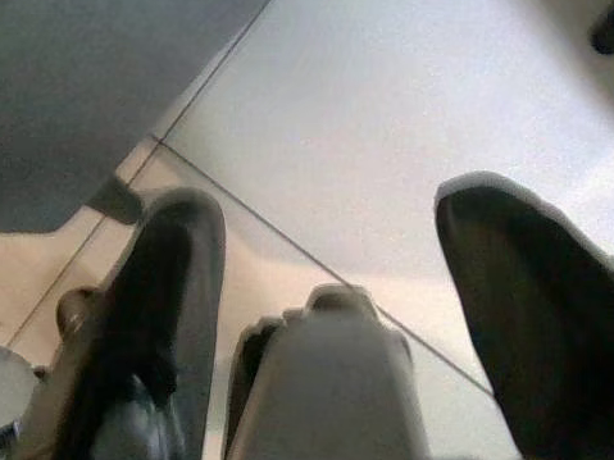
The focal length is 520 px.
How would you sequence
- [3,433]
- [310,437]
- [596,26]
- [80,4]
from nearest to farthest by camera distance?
[310,437]
[80,4]
[3,433]
[596,26]

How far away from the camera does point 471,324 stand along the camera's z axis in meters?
0.10

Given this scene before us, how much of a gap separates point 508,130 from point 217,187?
1.061 feet

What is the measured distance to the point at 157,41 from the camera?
0.26m

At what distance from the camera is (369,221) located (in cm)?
57.4

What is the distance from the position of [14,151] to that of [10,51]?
0.214 feet

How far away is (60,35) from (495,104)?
465mm

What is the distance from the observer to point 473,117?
1.833ft

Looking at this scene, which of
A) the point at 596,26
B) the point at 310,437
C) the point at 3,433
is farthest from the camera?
the point at 596,26

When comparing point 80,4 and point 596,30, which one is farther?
point 596,30

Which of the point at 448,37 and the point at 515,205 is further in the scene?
the point at 448,37

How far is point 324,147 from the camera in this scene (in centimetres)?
58.1

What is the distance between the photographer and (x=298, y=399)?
0.10 meters

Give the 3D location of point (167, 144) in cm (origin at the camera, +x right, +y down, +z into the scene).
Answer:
(-16.5, -10.1, 60.1)

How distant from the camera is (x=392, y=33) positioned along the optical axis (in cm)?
56.6

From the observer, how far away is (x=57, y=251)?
2.018 ft

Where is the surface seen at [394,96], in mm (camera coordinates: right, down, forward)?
(95, -146, 569)

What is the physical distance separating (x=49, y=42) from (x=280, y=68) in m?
0.40

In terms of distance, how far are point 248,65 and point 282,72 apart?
0.04 meters

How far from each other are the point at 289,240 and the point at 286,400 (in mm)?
497

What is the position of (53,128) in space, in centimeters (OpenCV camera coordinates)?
(-12.7, -5.1, 25.2)

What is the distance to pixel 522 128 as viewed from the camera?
0.55 meters

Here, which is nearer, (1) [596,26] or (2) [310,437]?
(2) [310,437]
